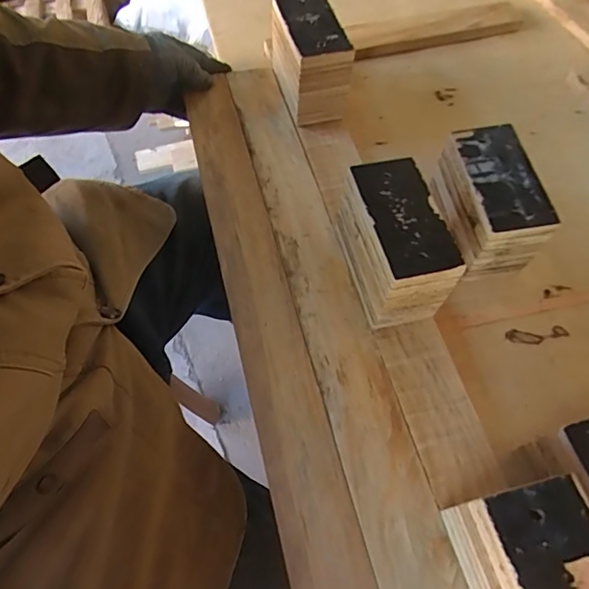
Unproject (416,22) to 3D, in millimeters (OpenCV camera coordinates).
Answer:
(165, -370, 658)

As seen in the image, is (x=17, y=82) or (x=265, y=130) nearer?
(x=17, y=82)

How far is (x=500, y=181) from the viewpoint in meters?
0.434

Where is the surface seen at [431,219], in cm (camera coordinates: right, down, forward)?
(10.8, -6.0, 39.1)

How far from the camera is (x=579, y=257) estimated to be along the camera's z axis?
0.496 metres

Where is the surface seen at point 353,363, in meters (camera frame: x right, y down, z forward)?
(0.050, 0.059, 0.427)

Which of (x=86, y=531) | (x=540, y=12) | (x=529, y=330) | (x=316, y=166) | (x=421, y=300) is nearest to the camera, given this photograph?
(x=86, y=531)

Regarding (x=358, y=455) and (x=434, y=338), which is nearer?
(x=358, y=455)

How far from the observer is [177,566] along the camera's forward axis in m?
0.399

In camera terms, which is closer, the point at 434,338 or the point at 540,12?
the point at 434,338

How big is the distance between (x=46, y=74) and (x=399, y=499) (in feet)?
1.590

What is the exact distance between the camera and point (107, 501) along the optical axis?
36.6 centimetres

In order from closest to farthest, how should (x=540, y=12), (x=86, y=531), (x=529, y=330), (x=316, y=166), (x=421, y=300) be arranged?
(x=86, y=531) → (x=421, y=300) → (x=529, y=330) → (x=316, y=166) → (x=540, y=12)

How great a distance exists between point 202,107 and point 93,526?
0.448 m

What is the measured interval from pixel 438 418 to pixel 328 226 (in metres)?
0.207

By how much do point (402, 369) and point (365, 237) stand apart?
0.387ft

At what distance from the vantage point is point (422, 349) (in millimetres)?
436

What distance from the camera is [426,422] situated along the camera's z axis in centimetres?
41.0

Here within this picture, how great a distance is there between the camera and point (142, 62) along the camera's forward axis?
50.7cm

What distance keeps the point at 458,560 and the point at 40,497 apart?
0.292 m

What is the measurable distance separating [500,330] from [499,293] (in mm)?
37

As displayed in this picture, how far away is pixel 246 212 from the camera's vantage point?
506 millimetres

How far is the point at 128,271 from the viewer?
462 millimetres
